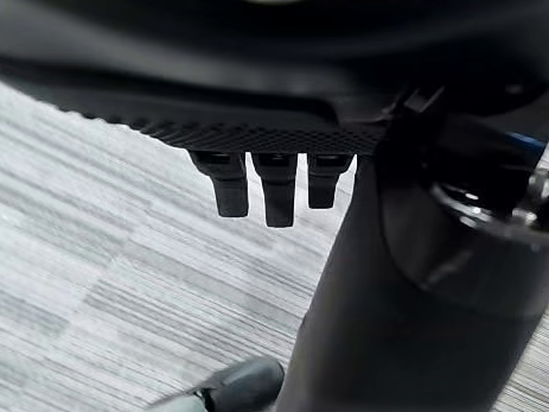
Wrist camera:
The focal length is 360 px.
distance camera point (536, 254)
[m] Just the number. 0.051
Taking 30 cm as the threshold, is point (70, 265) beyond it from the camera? Yes
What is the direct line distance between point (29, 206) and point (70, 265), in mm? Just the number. 118
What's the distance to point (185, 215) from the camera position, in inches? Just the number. 24.9
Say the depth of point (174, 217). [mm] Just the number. 632
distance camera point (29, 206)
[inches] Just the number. 25.0
